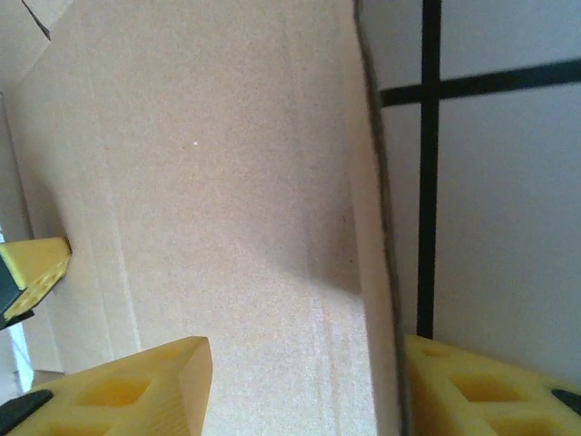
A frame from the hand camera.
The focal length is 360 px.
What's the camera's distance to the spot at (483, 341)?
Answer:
I'd estimate 7.8cm.
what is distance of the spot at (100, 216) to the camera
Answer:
22.1cm.
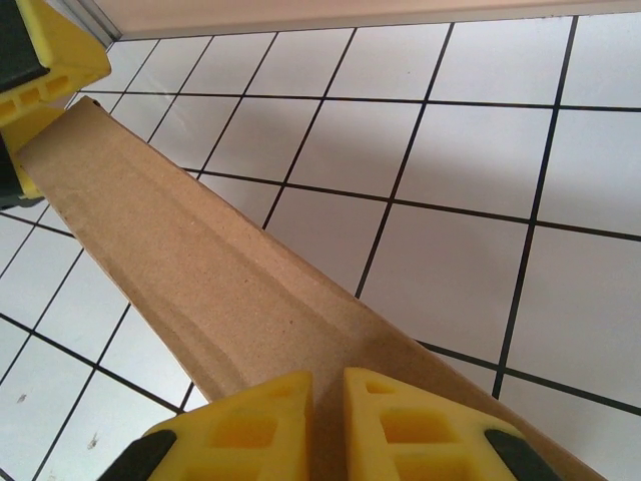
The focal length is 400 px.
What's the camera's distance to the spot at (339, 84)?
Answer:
I'd estimate 38.4cm.
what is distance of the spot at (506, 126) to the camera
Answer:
30.1cm.
